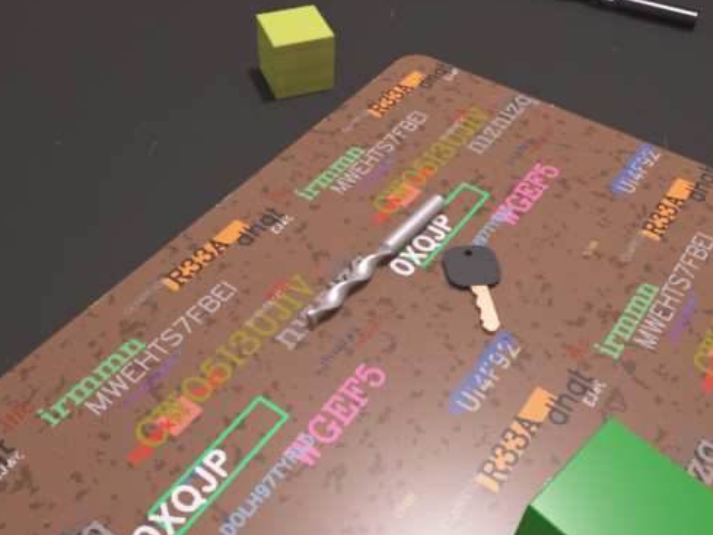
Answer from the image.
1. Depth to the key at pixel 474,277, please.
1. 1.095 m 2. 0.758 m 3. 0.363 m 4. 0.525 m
3
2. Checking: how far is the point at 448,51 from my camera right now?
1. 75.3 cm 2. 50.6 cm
2
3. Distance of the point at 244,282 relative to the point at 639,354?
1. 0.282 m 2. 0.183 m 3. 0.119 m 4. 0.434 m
2
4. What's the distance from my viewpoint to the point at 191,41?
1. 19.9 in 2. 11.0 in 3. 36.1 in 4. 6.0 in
1
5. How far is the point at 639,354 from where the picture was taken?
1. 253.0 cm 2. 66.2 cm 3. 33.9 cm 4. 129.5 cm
3
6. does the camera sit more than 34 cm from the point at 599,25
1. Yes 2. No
1
